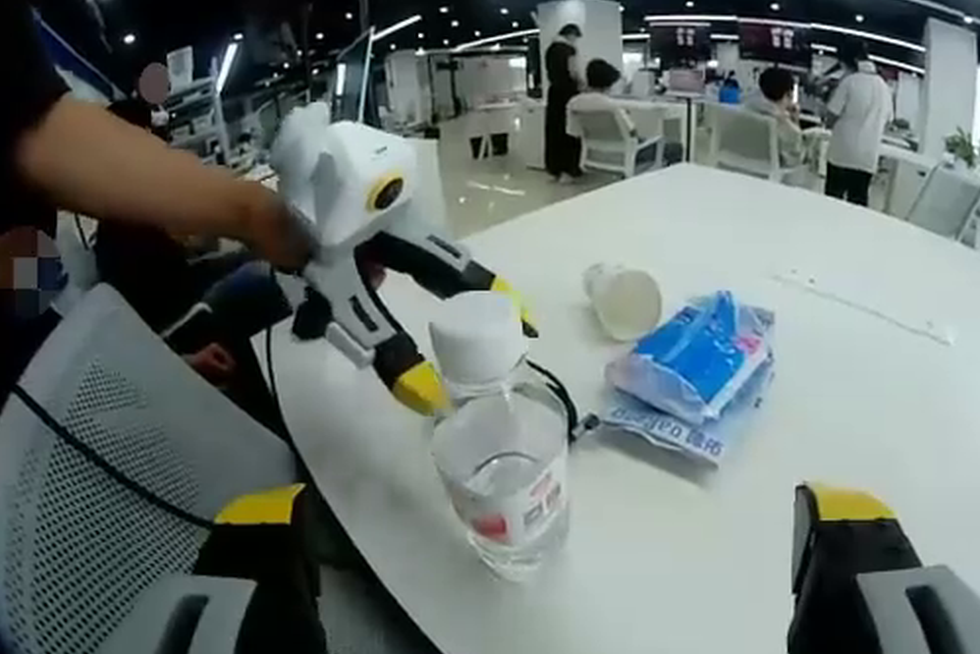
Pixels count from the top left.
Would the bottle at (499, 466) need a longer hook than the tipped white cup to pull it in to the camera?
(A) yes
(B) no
B
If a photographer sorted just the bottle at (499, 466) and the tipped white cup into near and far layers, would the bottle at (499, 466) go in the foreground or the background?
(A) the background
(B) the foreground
B
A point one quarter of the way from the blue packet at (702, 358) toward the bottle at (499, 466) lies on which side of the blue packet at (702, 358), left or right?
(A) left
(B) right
A
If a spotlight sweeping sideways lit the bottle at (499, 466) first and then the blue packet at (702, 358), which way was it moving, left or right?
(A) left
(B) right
B
